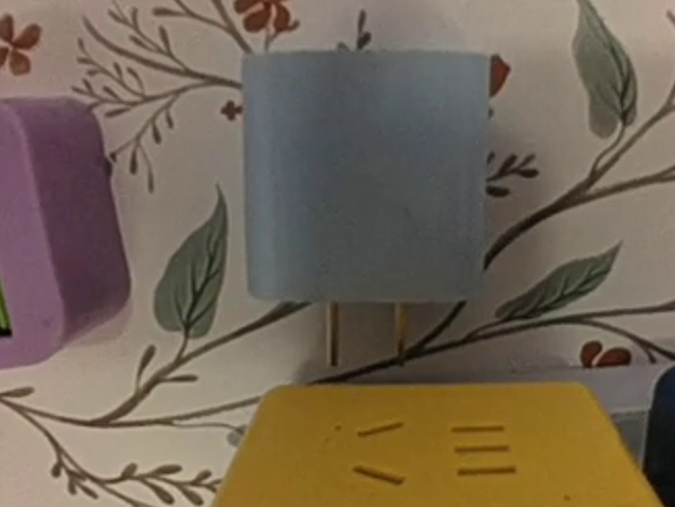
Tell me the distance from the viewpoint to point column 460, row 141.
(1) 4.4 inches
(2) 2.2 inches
(1) 4.4 inches
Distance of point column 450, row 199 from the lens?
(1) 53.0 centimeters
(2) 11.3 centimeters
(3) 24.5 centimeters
(2) 11.3 centimeters
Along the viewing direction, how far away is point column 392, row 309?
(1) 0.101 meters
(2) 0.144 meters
(2) 0.144 meters
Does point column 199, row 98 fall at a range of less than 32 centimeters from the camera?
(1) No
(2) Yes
(2) Yes
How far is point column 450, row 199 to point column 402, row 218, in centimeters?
0.8 centimeters
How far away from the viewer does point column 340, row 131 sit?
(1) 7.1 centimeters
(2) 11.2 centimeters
(2) 11.2 centimeters
